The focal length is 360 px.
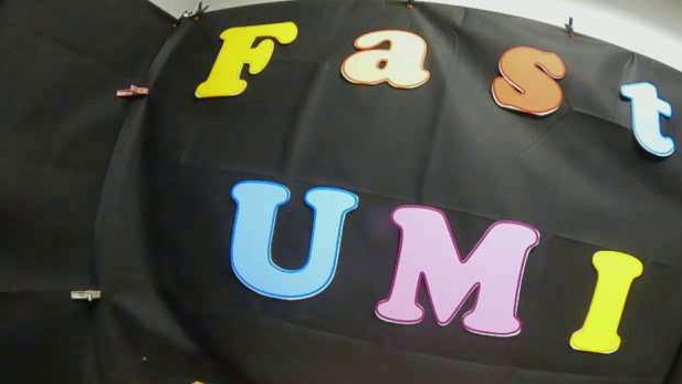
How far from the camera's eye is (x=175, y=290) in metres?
0.919

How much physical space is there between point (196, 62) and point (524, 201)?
1.106m

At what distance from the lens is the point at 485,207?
0.788 m

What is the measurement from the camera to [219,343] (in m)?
0.857

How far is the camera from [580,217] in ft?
2.417

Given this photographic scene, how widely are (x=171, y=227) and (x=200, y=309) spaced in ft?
0.895

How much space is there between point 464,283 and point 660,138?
2.485 feet

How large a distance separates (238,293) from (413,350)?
18.46 inches

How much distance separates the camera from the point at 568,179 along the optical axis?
2.504 feet

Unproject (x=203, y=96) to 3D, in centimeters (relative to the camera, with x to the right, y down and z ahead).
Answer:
(-42.7, -35.1, 102.9)

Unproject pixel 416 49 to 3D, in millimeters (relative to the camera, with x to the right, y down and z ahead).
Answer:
(179, -463, 921)

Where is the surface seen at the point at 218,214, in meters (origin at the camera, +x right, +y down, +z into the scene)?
(-0.327, 0.052, 0.926)

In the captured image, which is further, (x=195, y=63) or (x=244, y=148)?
(x=195, y=63)

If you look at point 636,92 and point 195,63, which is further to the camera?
point 195,63

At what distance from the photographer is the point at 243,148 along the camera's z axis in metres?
0.950

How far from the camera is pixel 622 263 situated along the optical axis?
0.687 meters

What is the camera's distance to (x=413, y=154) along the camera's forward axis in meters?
0.849

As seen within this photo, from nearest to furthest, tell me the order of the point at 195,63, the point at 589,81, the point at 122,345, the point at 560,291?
the point at 560,291, the point at 589,81, the point at 122,345, the point at 195,63

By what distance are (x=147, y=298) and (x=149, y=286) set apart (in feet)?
0.141

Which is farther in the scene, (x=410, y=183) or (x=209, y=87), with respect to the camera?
(x=209, y=87)

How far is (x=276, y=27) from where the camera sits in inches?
40.97

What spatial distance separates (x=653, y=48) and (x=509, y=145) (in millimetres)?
787

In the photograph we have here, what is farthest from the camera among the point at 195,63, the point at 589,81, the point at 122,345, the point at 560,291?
the point at 195,63
